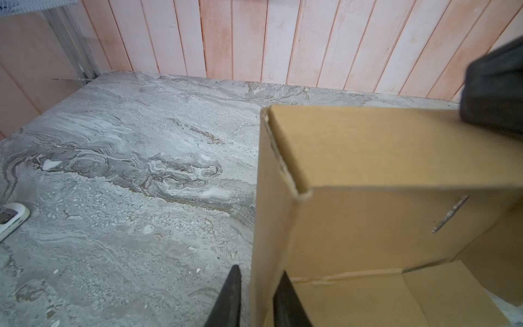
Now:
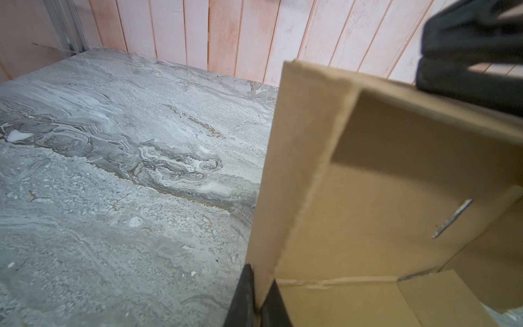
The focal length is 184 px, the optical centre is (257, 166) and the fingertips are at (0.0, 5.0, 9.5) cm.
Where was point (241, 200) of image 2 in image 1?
[240, 201]
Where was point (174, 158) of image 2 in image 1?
[179, 168]
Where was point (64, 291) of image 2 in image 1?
[96, 290]
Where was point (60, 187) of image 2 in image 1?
[87, 204]
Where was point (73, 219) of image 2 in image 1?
[98, 231]
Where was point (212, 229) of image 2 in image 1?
[213, 230]
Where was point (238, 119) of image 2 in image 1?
[236, 123]
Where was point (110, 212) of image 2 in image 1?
[127, 222]
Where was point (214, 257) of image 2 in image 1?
[216, 255]
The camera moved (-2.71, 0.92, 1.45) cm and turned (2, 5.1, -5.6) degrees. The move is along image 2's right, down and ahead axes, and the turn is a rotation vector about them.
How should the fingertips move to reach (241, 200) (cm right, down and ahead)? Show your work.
Same point in image 1: (240, 201)
Lens distortion: small
With the camera's turn undone = (240, 201) rotated by (-2, -5.1, 5.6) degrees = (219, 206)
Shift in x = 219 - 241 = -22 px
Pixels from centre = 219 - 257 = -38 px
Depth = (focal length * move right - pixels from centre * move ahead) / shift = (184 * (-2.71) - (-38) * 1.45) / (-22) = (-498.64 - (-55.1)) / (-22) = -443.54 / (-22) = 20.2 cm
Right of the camera ~ -1.7 cm
Down from the camera ~ 3.4 cm
From the fingertips = (right, down, depth) - fingertips = (-1.7, 3.4, 20.2) - (0.0, 5.0, 9.5) = (-1.7, -1.6, 10.7) cm
Is that point where the fingertips would close? no
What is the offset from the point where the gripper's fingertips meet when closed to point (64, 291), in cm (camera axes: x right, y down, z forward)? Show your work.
Same point in image 1: (96, 290)
Lens distortion: small, but non-square pixels can throw off triangulation
Estimated depth ~ 12.5 cm
Right of the camera ~ -13.2 cm
Down from the camera ~ 8.0 cm
From the fingertips = (right, down, depth) - fingertips = (-13.2, 8.0, 12.5) - (0.0, 5.0, 9.5) = (-13.2, 3.0, 3.0) cm
Is that point where the fingertips would close? no
